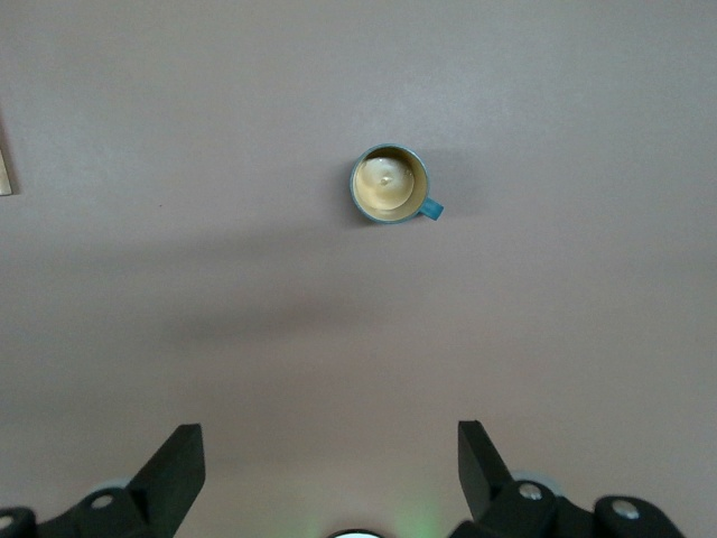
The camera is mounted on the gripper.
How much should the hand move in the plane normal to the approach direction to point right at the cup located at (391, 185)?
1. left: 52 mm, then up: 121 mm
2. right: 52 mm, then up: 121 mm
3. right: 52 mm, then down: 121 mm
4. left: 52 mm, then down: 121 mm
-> 2
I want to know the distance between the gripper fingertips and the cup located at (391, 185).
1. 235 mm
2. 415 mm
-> 2
